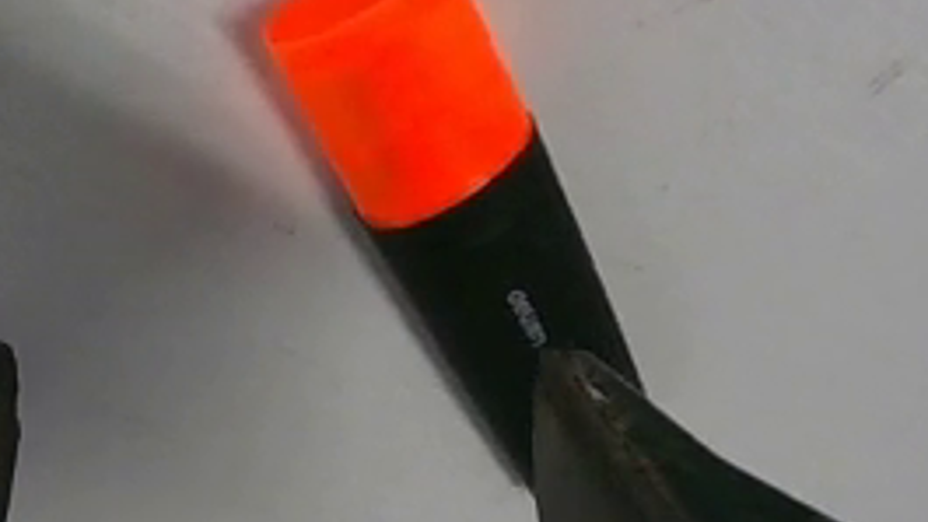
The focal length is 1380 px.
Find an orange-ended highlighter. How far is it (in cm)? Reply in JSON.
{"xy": [400, 85], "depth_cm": 17.3}
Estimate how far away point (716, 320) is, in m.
0.23
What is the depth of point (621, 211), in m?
0.21
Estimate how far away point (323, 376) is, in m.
0.21
